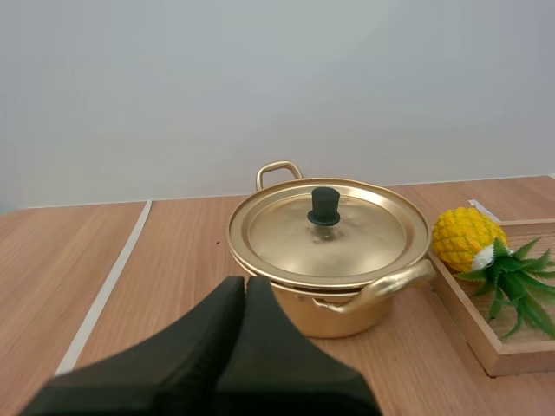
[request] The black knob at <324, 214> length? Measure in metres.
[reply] It comes to about 0.031 metres.
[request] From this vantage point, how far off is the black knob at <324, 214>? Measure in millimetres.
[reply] 277 millimetres or so.
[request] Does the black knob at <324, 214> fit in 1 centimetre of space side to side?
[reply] no
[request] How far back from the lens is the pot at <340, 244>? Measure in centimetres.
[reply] Somewhere near 25.8 centimetres.
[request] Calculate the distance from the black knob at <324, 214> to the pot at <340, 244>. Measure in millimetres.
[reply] Looks like 31 millimetres.
